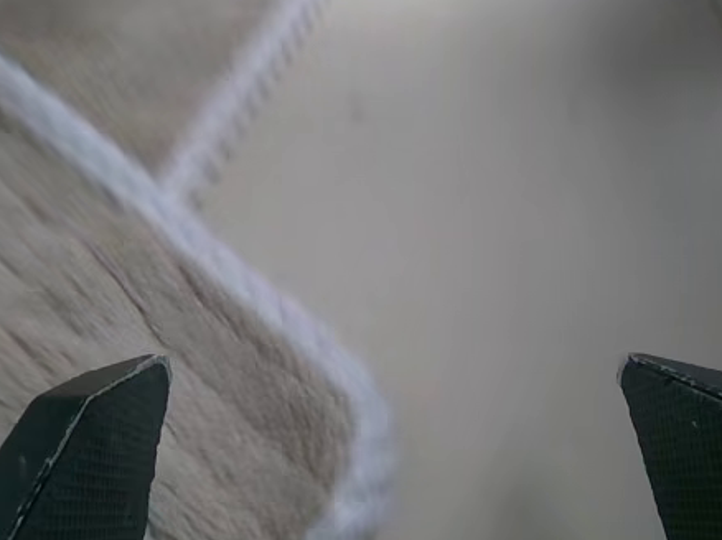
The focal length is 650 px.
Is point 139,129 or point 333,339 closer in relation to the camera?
point 333,339

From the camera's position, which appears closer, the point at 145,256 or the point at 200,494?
the point at 200,494

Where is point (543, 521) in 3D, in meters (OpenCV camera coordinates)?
(0.029, 0.041, 0.103)

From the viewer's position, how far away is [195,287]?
13.1 centimetres

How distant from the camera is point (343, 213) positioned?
0.490 ft

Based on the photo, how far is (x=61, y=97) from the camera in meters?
0.174

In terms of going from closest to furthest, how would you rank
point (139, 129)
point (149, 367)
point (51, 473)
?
point (51, 473) < point (149, 367) < point (139, 129)

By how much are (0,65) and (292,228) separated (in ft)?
0.272

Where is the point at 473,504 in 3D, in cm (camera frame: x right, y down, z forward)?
(1.9, 3.9, 10.5)

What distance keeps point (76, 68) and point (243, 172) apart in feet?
0.222

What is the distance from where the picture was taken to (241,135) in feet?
0.547

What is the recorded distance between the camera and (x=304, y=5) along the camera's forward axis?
0.212 meters

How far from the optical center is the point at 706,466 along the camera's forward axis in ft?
0.256

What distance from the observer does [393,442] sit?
0.364 feet

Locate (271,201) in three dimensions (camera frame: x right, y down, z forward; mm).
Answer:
(-21, -16, 151)

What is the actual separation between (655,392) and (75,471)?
0.076m

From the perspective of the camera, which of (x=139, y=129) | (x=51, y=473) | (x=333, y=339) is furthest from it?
(x=139, y=129)

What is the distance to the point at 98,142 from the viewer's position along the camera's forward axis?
0.527 feet

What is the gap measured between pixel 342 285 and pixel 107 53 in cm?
11.1

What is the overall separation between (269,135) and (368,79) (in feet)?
0.121

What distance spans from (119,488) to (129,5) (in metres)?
0.179

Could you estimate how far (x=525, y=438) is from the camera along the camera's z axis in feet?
0.369

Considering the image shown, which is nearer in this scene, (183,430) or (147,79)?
(183,430)
